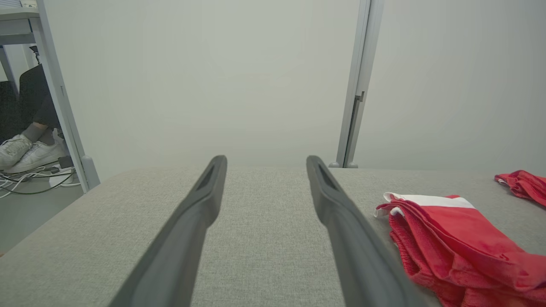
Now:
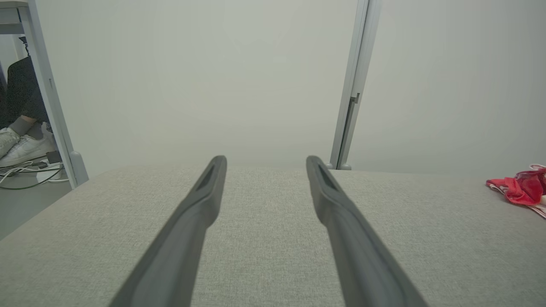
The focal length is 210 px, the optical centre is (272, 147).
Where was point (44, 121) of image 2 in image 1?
[55, 127]
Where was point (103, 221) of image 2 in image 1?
[118, 221]
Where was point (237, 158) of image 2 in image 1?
[242, 158]
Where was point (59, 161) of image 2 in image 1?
[71, 166]
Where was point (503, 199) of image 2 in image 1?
[512, 193]
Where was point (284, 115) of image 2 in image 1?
[289, 115]
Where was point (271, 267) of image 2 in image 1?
[282, 262]
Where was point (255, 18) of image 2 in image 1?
[259, 21]
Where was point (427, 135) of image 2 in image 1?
[433, 132]
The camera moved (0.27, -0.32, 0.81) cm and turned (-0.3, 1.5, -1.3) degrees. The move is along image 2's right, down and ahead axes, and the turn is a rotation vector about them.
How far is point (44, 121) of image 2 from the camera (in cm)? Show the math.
Same point in image 1: (55, 127)
Lens distortion: too large to triangulate
Estimated depth ≈ 118.8 cm
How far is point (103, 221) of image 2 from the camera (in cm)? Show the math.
Same point in image 1: (118, 221)
Lens distortion: small
Corrected for the turn = (118, 221) rotated by (0.3, -1.5, 1.3) degrees = (108, 218)
Disparity in x = 108 − 103 = 5 px, too small to triangulate
Estimated depth ≈ 29.6 cm
